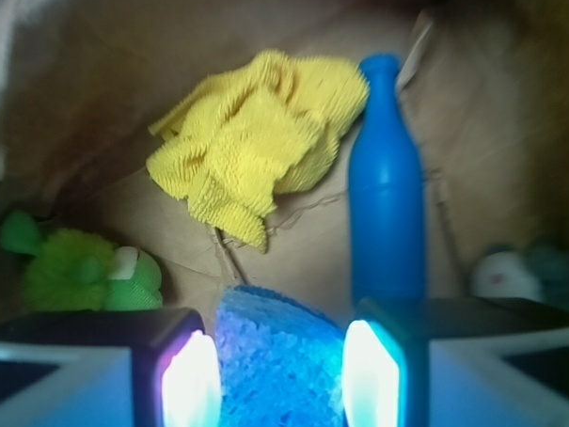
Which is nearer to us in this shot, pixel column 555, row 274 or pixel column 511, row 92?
Pixel column 555, row 274
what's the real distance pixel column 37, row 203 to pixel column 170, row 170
Approx. 0.073 metres
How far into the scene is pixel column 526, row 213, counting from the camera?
Approx. 0.158 metres
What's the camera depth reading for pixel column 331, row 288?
Approx. 0.167 metres
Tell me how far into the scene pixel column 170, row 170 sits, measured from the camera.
Approx. 0.149 metres
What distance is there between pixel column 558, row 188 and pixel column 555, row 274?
Approx. 0.058 metres
